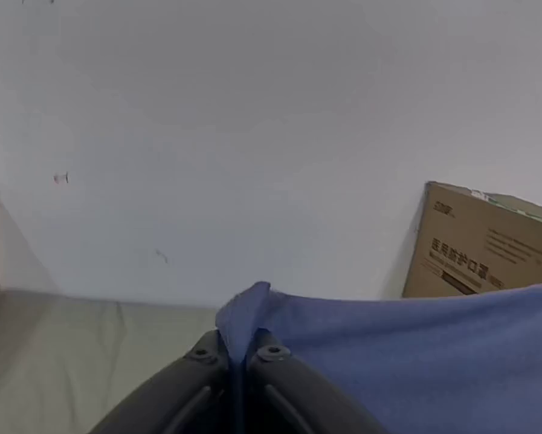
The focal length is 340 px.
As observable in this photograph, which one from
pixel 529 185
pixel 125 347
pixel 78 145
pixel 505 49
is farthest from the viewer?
pixel 529 185

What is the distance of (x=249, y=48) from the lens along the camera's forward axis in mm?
938

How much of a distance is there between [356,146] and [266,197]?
0.343 metres

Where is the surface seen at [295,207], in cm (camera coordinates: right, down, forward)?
(7.9, -3.2, 111.1)

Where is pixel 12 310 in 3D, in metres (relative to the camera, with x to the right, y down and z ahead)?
(-0.772, 0.304, 0.825)

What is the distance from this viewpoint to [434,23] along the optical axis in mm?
1041

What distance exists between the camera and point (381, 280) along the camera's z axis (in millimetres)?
1279

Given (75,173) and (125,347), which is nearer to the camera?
(125,347)

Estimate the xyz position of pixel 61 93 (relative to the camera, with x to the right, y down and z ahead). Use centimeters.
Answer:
(-61.2, -35.7, 83.8)

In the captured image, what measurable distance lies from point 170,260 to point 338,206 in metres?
0.577

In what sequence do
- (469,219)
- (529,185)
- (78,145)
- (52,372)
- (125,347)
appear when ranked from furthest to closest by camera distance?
(529,185)
(469,219)
(78,145)
(125,347)
(52,372)

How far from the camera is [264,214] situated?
109.2 centimetres

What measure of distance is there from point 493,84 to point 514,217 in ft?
2.227

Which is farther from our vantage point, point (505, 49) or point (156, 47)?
point (505, 49)

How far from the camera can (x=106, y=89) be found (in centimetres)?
87.2

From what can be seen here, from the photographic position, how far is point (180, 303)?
43.42 inches

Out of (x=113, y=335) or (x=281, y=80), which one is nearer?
(x=113, y=335)

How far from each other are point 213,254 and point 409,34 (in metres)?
1.010

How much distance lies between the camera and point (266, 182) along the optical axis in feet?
3.495

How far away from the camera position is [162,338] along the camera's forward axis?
89.2cm

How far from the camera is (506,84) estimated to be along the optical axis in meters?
1.182

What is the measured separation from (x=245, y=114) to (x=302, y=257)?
1.674 feet

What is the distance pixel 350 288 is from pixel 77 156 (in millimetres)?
1039
